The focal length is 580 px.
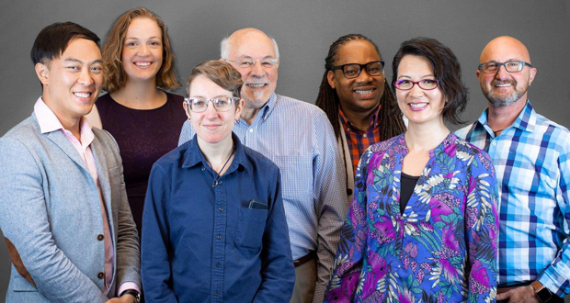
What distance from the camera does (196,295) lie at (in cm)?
215

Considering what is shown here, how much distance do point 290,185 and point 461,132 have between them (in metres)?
0.94

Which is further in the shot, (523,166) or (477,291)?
(523,166)

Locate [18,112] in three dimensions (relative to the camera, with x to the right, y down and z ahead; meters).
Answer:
(-1.66, -0.24, 3.61)

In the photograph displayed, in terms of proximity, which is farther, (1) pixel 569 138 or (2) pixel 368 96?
(2) pixel 368 96

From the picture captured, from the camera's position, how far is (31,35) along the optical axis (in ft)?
11.7

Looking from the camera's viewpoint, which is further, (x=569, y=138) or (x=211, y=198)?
(x=569, y=138)

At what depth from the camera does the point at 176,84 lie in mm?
3217

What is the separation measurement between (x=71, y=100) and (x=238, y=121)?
832 millimetres

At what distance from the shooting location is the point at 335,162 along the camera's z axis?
2922mm

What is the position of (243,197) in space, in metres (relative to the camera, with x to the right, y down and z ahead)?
(-0.16, 0.18, 2.22)

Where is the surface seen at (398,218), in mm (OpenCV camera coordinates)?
(442, 260, 2256)

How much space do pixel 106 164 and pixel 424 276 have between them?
1.36 meters

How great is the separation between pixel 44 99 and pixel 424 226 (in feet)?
5.15

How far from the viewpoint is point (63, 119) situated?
231 cm

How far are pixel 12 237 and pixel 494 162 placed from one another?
207 centimetres

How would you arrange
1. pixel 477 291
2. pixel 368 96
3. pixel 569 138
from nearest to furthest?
1. pixel 477 291
2. pixel 569 138
3. pixel 368 96

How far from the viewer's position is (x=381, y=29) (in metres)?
3.94

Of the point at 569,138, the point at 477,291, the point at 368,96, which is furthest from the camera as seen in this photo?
the point at 368,96

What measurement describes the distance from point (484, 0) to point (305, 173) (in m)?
2.07

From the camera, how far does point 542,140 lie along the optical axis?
8.61 ft

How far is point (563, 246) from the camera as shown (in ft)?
8.47

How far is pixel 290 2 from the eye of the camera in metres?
3.81
